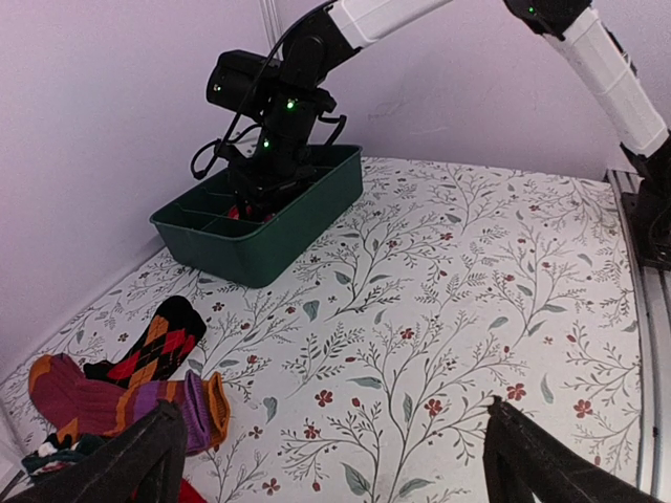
distance to pixel column 105, row 84 minus distance to pixel column 330, row 106: 90 millimetres
pixel column 330, row 106 to pixel column 234, row 220 straight line: 205 millimetres
camera-to-pixel column 562, row 196 distance: 498 millimetres
pixel column 91, row 195 observed depth: 495 millimetres
camera depth of pixel column 234, row 220: 478 millimetres
